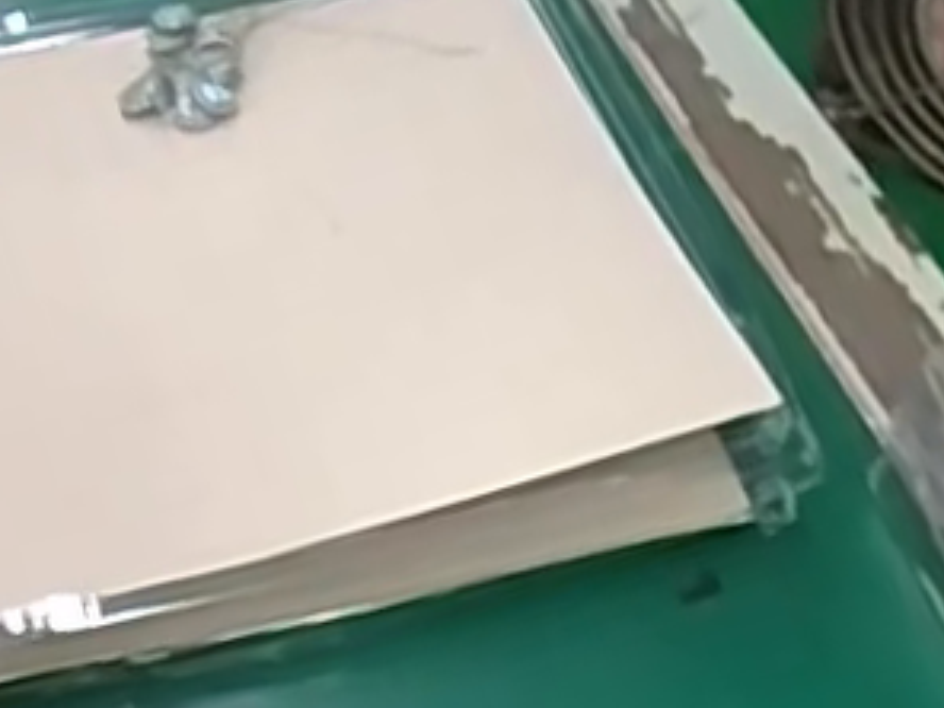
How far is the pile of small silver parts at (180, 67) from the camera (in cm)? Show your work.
Edges: (181, 3), (181, 130)
Physical span ≈ 3.4 cm
Span in pixels = 130 − 3 = 127 px
Focal length ≈ 1810 px
Depth = focal length × physical span / span in pixels = 1810 × 3.4 / 127 = 48.5 cm
